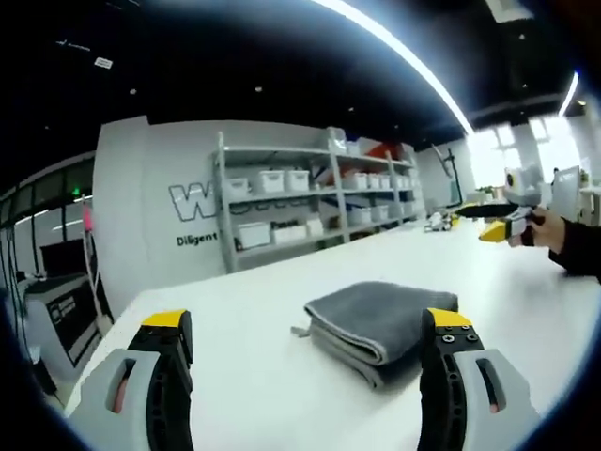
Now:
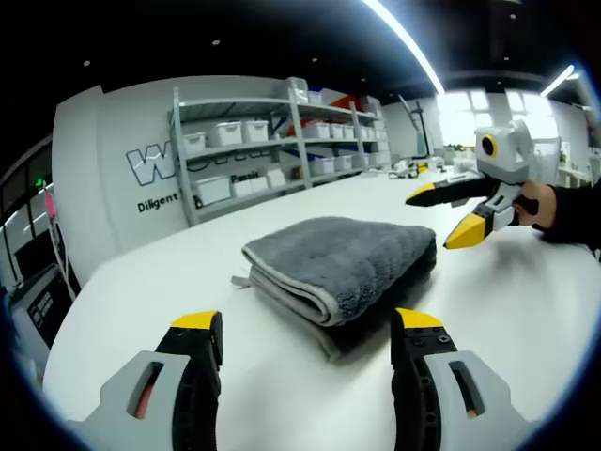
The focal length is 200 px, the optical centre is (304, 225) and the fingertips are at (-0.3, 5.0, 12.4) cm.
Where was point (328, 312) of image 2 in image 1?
[379, 359]
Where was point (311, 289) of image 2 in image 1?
[368, 341]
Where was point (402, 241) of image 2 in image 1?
[432, 305]
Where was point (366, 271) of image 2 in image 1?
[406, 326]
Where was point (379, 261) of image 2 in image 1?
[416, 323]
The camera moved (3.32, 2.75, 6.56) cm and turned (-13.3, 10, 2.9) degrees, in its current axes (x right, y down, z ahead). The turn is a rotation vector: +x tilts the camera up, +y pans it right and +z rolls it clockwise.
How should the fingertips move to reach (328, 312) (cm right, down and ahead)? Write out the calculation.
In image 1: (379, 359)
Lens distortion: too large to triangulate
Estimated depth ≈ 12.8 cm
Right of the camera ≈ 1.7 cm
Down from the camera ≈ 6.0 cm
Offset = (right, down, depth) − fingertips = (1.7, 6.0, 12.8) − (-0.3, 5.0, 12.4) = (2.0, 1.0, 0.4) cm
Would closing now pinch that exact spot? yes
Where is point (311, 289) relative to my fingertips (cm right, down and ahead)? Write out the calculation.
In image 1: (368, 341)
Lens distortion: too large to triangulate
Estimated depth ≈ 14.2 cm
Right of the camera ≈ 0.5 cm
Down from the camera ≈ 4.8 cm
Offset = (right, down, depth) − fingertips = (0.5, 4.8, 14.2) − (-0.3, 5.0, 12.4) = (0.8, -0.2, 1.8) cm
Would closing now pinch that exact spot? no
